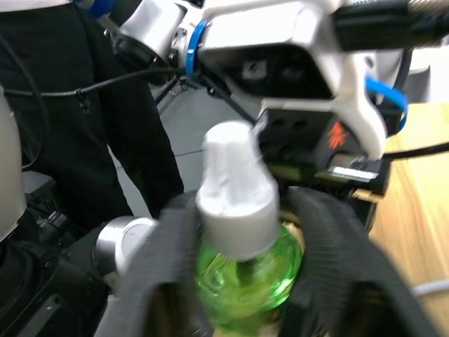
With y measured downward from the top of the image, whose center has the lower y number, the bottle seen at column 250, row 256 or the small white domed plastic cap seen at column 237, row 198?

the small white domed plastic cap

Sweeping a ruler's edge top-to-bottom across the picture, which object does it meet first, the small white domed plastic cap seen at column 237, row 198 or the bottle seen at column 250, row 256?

the small white domed plastic cap

